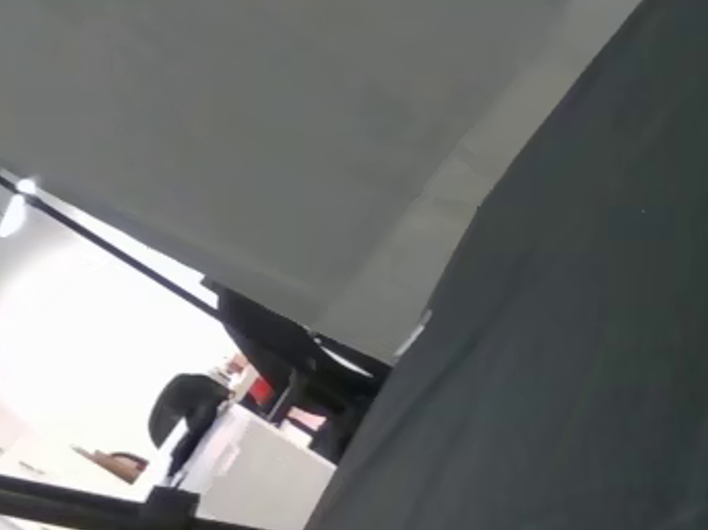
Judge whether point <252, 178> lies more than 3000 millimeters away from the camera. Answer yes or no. No.
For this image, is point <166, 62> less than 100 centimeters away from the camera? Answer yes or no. No.
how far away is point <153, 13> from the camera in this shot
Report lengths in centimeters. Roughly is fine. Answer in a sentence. Measured from the camera, point <153, 13> is 130 centimeters away.
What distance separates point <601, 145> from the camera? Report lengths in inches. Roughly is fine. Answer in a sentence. From where the picture was taken, point <601, 145> is about 24 inches away.
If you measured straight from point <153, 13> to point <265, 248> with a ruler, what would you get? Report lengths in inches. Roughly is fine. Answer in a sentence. Point <153, 13> and point <265, 248> are 13 inches apart.
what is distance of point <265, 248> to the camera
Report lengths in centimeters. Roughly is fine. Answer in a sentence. The camera is separated from point <265, 248> by 151 centimeters.
